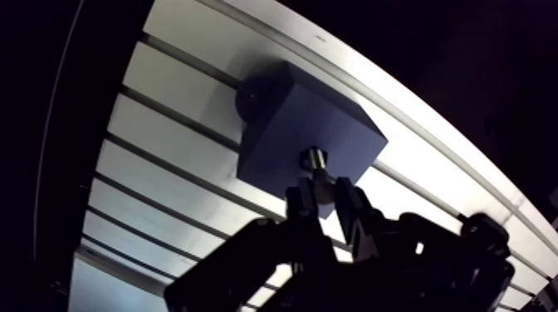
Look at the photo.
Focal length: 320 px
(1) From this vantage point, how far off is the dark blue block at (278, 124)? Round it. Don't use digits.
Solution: Nineteen centimetres
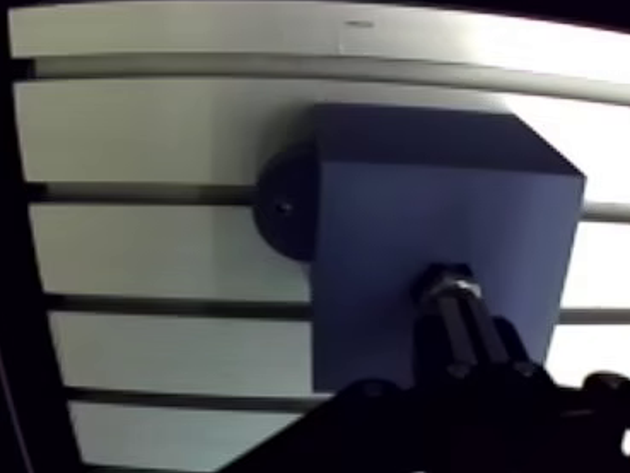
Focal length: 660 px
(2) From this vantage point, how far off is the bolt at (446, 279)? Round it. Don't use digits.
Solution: Eighteen centimetres
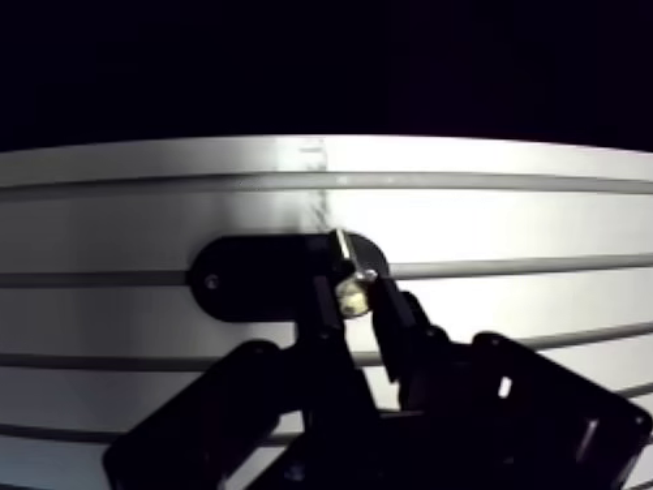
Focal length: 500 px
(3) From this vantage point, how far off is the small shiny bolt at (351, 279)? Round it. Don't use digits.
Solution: Eighteen centimetres
